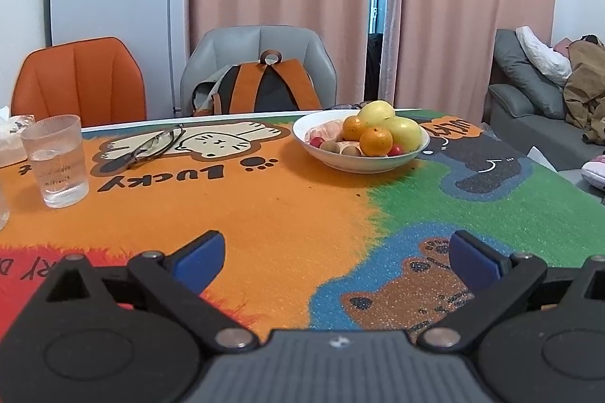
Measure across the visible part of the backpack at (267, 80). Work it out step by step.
Real span ≈ 32.5 cm
Edges: (197, 84), (310, 79)
Span in the image = √((310 - 197)² + (84 - 79)²) = 113 px
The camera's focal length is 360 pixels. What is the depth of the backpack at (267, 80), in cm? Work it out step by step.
Depth = focal length × real span / span in the image = 360 × 32.5 / 113 = 103.5 cm
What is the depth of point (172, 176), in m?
0.44
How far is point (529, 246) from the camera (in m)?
0.33
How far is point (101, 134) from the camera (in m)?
0.56
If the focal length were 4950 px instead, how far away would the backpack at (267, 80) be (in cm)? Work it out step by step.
Depth = focal length × real span / span in the image = 4950 × 32.5 / 113 = 1423.7 cm
